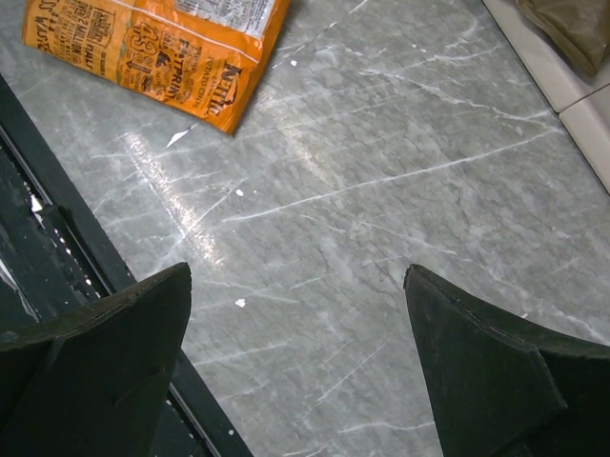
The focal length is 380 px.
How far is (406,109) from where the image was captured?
0.366 meters

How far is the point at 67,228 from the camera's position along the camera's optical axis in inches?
14.91

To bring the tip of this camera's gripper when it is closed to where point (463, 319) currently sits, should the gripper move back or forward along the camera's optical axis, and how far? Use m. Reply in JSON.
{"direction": "back", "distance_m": 0.056}

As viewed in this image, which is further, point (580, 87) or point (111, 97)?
point (111, 97)

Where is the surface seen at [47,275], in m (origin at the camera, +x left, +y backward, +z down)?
(0.265, -0.371, 0.049)

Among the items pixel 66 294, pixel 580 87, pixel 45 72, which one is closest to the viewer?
pixel 580 87

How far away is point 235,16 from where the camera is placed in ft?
1.181

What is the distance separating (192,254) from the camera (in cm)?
36.7

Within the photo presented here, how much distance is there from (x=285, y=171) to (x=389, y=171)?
10.1 centimetres

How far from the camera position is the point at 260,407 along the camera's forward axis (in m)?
0.349

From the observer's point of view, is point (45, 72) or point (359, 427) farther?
point (45, 72)

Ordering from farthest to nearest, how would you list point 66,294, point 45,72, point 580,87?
point 45,72 > point 66,294 > point 580,87

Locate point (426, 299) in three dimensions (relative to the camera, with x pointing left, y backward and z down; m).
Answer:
(-0.038, -0.124, 0.024)

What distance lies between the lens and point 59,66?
39.4cm

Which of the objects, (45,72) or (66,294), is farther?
(45,72)

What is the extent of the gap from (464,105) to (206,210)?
27.3cm

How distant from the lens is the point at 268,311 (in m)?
0.357

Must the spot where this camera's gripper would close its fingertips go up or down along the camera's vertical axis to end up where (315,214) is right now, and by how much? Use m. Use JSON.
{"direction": "up", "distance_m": 0.030}

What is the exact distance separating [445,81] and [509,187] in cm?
12.0

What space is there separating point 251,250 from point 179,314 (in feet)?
0.748

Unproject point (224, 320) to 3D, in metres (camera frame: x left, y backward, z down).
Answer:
(0.084, -0.359, 0.090)

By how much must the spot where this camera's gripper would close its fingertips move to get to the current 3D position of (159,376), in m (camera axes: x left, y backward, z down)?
(0.043, 0.031, 0.029)

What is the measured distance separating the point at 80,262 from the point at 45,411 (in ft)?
1.166

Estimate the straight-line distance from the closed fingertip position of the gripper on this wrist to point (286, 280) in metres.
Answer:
0.213

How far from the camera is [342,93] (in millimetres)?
372

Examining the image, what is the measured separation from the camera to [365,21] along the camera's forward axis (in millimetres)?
377

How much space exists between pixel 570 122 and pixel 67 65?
1.665 ft
